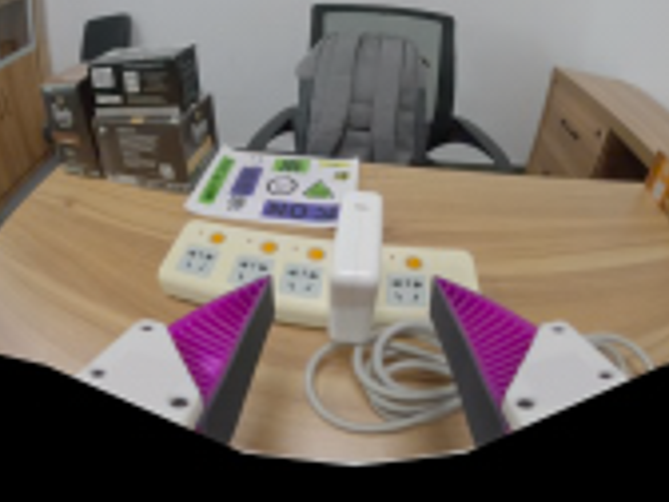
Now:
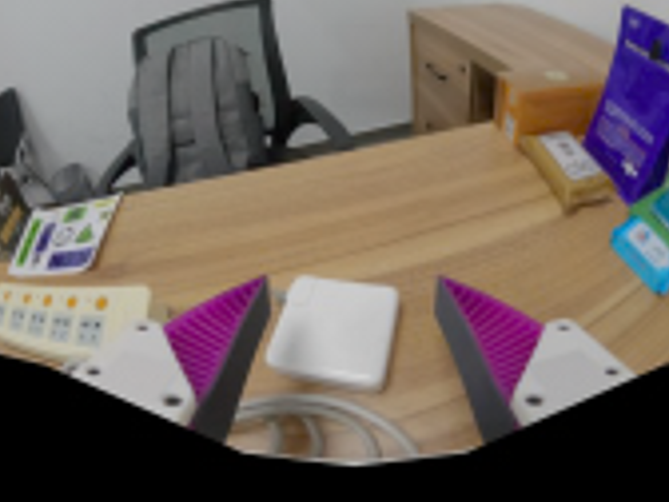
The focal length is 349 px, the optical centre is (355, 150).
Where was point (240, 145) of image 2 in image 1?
[408, 144]
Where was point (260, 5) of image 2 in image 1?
[444, 24]
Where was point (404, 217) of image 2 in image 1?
[609, 234]
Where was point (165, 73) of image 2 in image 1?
[353, 57]
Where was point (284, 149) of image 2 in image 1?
[428, 159]
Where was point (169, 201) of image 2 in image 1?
[419, 179]
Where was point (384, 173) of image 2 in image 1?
[589, 201]
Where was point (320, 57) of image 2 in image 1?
hidden
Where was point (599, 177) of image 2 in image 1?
out of view
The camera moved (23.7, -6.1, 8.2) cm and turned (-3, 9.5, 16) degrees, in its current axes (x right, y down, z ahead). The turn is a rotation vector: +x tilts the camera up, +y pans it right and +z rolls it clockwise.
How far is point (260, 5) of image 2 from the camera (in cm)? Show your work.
Same point in image 1: (444, 24)
Lens distortion: too large to triangulate
Estimated depth ≈ 84.4 cm
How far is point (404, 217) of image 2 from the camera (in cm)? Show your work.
Same point in image 1: (609, 234)
Lens distortion: too large to triangulate
Estimated depth ≈ 32.6 cm
